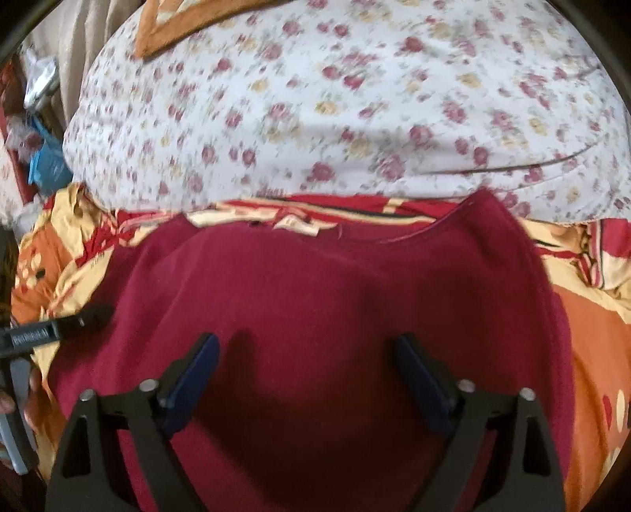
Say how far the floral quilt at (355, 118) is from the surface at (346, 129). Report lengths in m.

0.016 m

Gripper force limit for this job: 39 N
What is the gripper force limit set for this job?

The gripper force limit is 39 N.

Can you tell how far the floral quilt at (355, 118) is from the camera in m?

0.208 m

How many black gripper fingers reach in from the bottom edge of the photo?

Two fingers

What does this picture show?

A dark red garment lies on a colorful patterned cloth in front of a white floral fabric bundle, with black gripper fingers reaching in from the bottom.

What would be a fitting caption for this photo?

A gripper poised over a maroon garment on a brightly patterned cloth.

